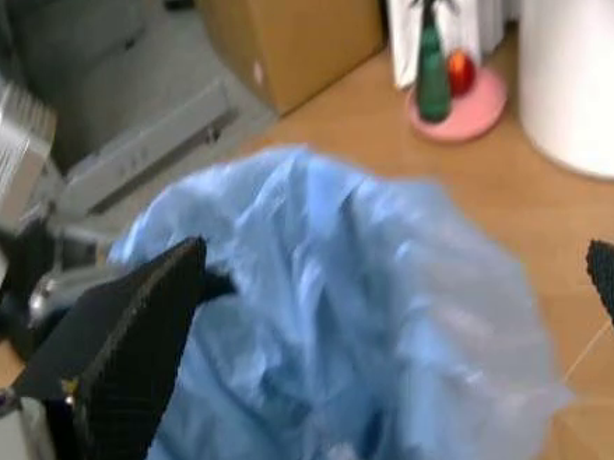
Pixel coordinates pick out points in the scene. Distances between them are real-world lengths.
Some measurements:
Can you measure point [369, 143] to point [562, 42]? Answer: Approx. 397 millimeters.
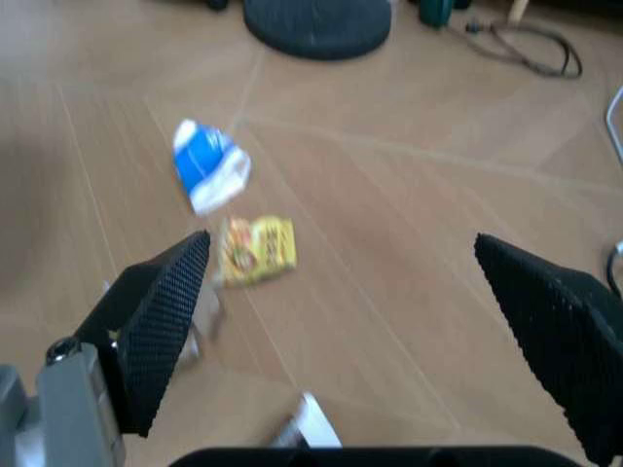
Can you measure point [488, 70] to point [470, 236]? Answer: Approx. 452 millimeters.
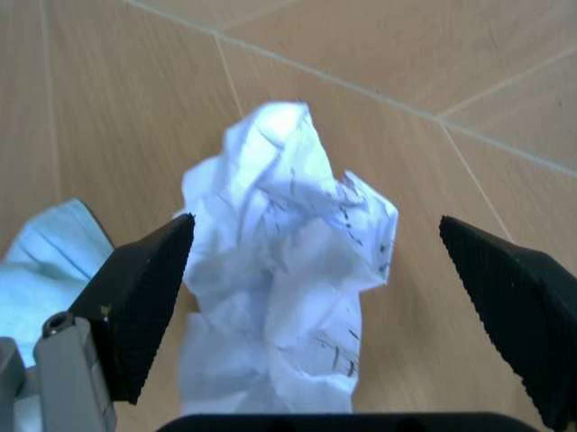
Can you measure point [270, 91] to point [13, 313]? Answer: Approx. 184 millimeters.
